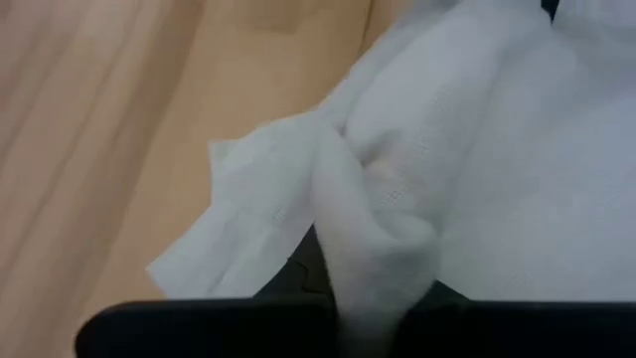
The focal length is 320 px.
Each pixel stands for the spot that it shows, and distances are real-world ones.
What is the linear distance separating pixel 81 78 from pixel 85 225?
4.01 inches

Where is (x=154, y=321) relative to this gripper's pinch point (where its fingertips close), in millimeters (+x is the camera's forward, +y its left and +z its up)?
(-74, 28, 4)

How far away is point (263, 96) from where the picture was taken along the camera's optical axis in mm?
202

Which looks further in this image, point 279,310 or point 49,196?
point 49,196

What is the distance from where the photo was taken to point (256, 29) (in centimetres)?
21.9

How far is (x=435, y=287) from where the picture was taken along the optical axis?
0.209 ft

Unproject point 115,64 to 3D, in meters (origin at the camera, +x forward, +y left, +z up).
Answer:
(0.214, 0.138, 0.079)

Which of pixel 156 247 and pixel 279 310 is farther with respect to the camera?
pixel 156 247

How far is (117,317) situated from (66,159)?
209mm

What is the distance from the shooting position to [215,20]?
0.222 m

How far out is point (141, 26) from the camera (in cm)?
22.3

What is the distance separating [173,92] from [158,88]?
0.037 feet

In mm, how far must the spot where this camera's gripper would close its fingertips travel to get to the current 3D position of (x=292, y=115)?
109

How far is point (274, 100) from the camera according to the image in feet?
0.660

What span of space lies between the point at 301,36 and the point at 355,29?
3.6cm

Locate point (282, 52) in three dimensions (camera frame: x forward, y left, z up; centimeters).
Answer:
(21.2, 2.5, 8.6)

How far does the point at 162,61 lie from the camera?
213 mm

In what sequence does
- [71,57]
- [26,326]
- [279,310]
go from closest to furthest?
[279,310] → [26,326] → [71,57]

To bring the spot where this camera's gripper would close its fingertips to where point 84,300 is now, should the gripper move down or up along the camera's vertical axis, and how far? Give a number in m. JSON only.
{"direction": "down", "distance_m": 0.044}

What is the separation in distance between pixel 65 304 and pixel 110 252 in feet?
0.110

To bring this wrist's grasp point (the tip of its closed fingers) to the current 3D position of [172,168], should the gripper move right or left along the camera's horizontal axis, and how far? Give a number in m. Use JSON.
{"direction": "left", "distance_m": 0.098}

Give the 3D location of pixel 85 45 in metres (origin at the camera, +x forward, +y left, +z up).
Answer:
(0.220, 0.162, 0.095)

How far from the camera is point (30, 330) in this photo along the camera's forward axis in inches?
6.51

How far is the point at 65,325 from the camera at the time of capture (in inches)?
6.51

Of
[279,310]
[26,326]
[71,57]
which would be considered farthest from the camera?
[71,57]

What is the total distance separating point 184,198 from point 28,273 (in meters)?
0.092
